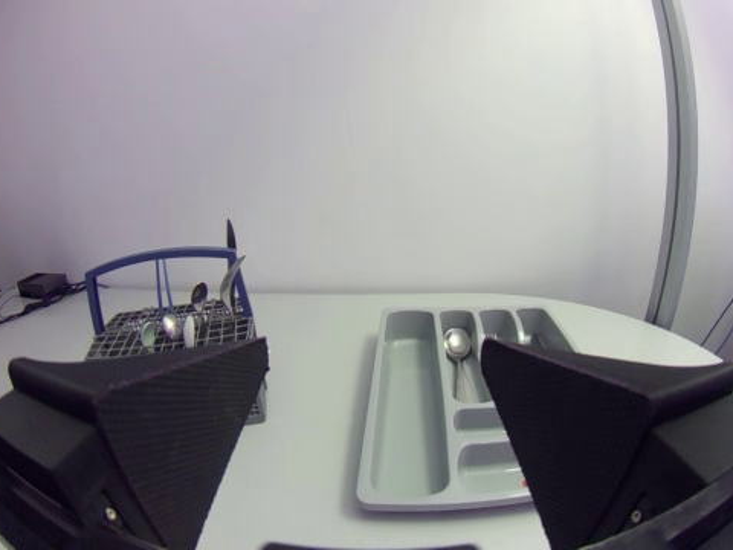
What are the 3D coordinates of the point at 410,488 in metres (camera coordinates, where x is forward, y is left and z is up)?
(0.297, -0.041, -0.213)

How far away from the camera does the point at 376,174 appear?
2.395 ft

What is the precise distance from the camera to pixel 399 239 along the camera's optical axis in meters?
0.772

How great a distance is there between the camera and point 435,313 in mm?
553

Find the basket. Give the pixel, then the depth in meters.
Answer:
(179, 330), 0.367 meters

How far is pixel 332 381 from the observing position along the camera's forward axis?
48.8cm

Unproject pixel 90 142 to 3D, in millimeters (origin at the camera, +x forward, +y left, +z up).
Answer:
(748, 843, 384)

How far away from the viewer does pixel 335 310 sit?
720 millimetres

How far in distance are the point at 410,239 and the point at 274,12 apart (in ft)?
2.063

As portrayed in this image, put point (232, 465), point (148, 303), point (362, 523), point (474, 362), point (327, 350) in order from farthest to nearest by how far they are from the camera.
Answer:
point (148, 303) → point (327, 350) → point (474, 362) → point (232, 465) → point (362, 523)

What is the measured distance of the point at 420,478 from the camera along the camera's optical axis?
0.307 metres

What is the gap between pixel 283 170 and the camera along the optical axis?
74.2 centimetres

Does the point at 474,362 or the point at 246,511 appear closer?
the point at 246,511

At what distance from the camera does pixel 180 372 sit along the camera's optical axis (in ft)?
0.189

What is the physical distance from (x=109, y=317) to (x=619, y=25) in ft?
4.870

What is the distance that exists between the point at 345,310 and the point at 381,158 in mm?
333

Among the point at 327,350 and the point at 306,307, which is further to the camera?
the point at 306,307

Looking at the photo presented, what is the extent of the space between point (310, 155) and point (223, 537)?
707 millimetres

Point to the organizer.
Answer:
(461, 401)
